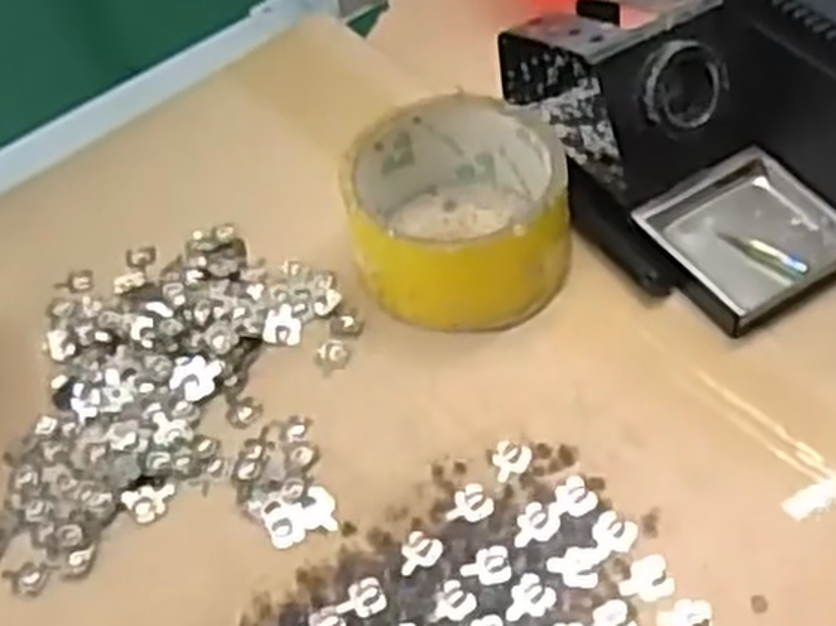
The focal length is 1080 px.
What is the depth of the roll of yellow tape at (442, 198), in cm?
43.3
